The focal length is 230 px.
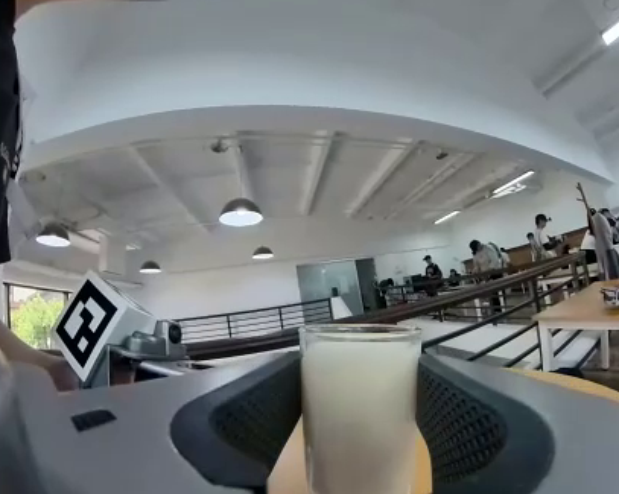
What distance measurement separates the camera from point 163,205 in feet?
16.659

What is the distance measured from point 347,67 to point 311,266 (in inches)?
221.99

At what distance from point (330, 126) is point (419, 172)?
3.983m

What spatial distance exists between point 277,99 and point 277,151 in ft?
9.647

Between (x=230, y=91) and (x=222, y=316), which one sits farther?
(x=222, y=316)

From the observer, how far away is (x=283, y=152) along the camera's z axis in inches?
159.08

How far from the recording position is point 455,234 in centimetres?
599.5

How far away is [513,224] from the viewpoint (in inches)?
177.12

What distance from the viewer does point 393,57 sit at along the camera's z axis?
1456mm

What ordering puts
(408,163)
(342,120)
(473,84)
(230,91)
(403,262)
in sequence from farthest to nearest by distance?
(403,262)
(408,163)
(473,84)
(342,120)
(230,91)

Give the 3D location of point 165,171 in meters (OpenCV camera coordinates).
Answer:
(-2.660, -1.342, 3.900)

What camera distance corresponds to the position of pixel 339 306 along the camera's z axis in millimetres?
6346

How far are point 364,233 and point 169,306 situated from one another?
241.03 inches

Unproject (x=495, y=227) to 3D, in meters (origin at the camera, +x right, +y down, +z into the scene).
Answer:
(5.076, -0.571, 4.996)

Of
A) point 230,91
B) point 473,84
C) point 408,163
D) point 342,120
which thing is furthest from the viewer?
point 408,163

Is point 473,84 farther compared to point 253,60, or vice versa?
point 473,84

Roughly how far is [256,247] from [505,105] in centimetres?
640.3

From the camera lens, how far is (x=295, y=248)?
266.11 inches

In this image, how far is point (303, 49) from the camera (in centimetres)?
132.9

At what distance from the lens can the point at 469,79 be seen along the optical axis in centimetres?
158.0

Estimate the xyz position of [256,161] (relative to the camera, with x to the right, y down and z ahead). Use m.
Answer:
(-1.021, -1.565, 4.191)

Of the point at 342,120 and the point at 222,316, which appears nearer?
the point at 342,120

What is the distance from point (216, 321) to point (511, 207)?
28.604ft
